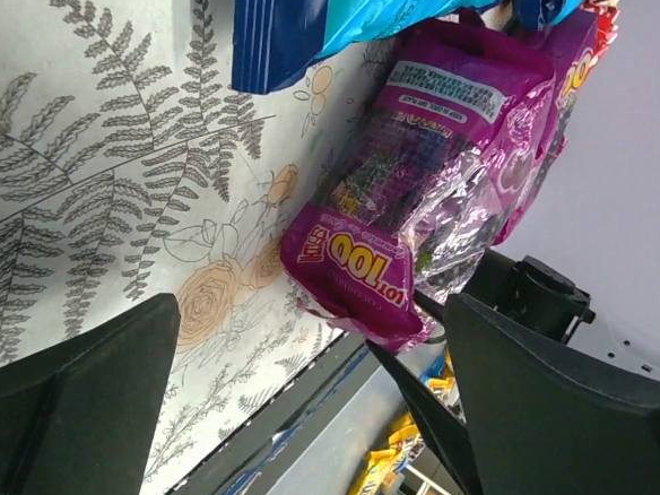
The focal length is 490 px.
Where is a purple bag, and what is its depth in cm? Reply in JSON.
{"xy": [449, 140], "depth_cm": 19.7}
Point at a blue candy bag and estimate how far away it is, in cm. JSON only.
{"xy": [315, 5], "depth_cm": 11.9}
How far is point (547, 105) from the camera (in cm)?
21.5
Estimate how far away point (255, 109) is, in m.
0.163
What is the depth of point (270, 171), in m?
0.186
